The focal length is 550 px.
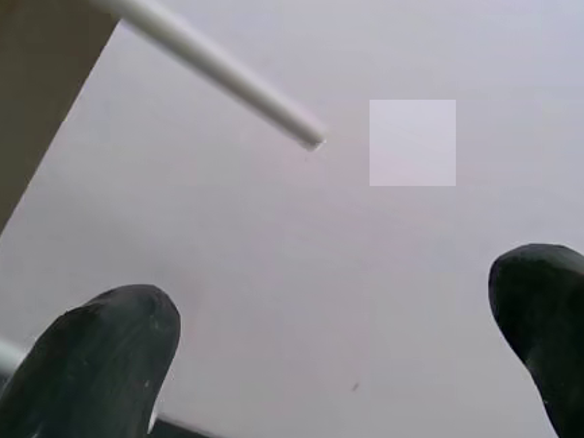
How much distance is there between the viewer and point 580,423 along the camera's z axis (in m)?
0.08

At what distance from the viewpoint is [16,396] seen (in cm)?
6.3

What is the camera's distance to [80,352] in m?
0.07

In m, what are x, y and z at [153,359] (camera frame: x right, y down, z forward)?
(-0.023, 0.023, 0.089)

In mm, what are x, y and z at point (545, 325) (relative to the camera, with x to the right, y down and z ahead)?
(40, 17, 86)

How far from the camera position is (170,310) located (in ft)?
0.32

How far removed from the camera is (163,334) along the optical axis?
93mm

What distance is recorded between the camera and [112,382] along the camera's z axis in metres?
0.07

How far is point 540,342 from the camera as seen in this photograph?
0.09 m

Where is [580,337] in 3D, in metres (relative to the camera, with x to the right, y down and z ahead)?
(0.041, 0.017, 0.078)

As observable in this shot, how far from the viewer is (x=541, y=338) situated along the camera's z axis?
0.09 m

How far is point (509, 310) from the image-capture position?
0.10 metres
